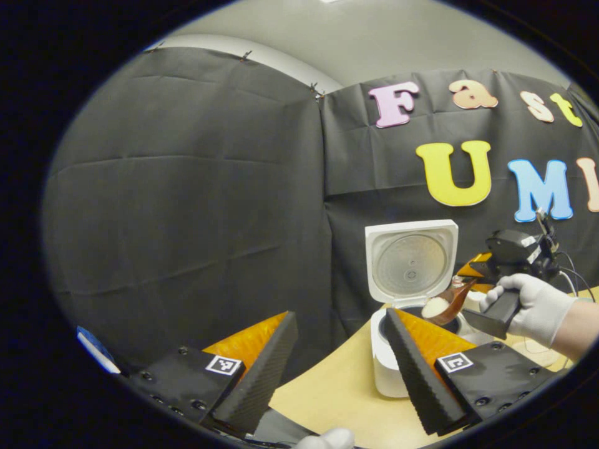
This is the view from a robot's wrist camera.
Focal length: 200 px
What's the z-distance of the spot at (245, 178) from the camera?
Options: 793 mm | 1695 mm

793 mm

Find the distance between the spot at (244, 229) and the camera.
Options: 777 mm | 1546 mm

777 mm

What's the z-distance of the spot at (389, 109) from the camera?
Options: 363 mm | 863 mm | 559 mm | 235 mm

863 mm

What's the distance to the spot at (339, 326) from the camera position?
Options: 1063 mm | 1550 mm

1063 mm

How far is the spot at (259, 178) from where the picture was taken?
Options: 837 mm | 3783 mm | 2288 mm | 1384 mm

837 mm

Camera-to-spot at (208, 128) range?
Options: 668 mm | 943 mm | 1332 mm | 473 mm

668 mm

